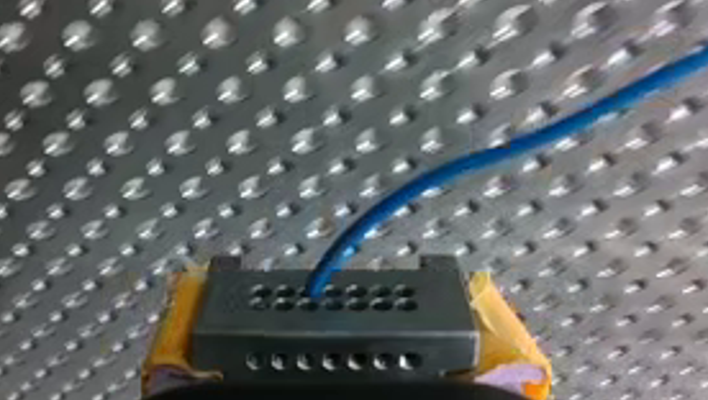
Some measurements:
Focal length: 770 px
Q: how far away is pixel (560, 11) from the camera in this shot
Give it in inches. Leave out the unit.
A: 8.1
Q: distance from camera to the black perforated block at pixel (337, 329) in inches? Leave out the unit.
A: 4.4
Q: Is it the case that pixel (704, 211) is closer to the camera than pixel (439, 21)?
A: nope
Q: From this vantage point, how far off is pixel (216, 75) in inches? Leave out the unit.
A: 8.8
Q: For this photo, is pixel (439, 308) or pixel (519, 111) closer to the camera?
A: pixel (439, 308)
